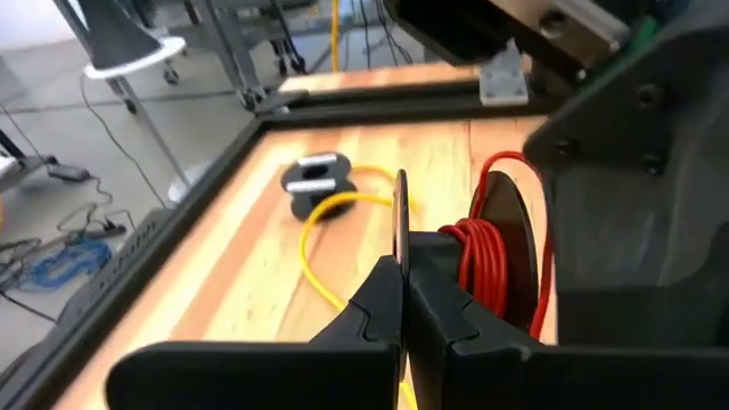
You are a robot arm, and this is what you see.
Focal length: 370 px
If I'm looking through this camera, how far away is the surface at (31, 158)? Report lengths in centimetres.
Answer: Around 213.6 centimetres.
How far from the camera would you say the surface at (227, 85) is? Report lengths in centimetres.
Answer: It's 286.1 centimetres away.
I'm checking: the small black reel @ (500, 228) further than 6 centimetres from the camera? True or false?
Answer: True.
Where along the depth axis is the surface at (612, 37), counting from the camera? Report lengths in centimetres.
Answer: Depth: 8.1 centimetres.
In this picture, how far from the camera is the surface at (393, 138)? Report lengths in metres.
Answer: I'd estimate 0.431 metres.
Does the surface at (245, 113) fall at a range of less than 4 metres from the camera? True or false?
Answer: True.
